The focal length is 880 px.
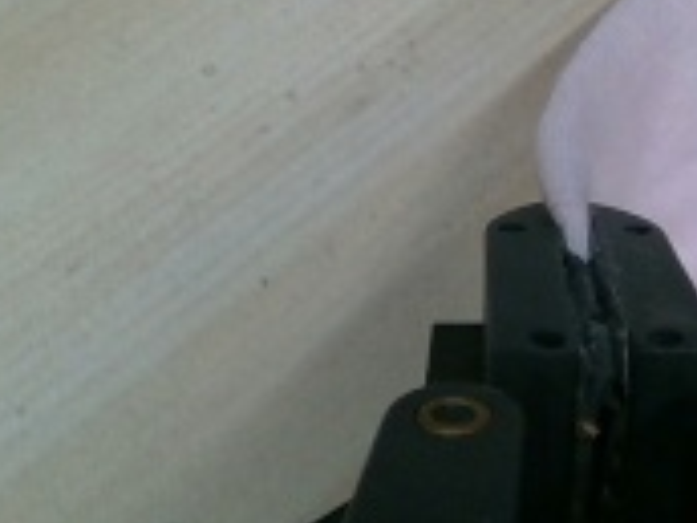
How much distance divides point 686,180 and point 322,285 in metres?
0.052

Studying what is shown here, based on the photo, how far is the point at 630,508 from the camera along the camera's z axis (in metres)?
0.076

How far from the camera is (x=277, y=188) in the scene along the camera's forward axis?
0.129 metres

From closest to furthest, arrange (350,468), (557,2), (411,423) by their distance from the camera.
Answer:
1. (411,423)
2. (350,468)
3. (557,2)

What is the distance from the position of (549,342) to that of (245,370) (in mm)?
53

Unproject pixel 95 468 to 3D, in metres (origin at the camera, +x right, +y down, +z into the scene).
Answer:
(-0.031, 0.026, 0.119)

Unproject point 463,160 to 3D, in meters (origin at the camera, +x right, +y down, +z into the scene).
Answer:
(0.017, -0.015, 0.129)

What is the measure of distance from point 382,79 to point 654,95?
0.042m

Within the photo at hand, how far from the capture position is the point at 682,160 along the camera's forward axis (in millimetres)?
111

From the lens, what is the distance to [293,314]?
12.3 centimetres

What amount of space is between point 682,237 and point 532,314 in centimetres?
3.8

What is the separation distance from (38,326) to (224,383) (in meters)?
0.026

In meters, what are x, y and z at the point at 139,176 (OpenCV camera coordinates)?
(-0.029, -0.012, 0.131)

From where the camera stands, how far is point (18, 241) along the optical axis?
129 millimetres

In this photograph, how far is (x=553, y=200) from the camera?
0.100m

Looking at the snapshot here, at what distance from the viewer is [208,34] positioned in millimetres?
138

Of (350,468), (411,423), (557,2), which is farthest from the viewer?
(557,2)

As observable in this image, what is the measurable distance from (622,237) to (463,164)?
0.040m

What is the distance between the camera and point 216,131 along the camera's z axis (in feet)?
0.434

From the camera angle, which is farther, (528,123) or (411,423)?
(528,123)

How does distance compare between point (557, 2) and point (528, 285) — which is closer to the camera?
point (528, 285)

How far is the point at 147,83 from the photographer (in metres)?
0.135

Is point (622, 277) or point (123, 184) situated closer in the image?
point (622, 277)
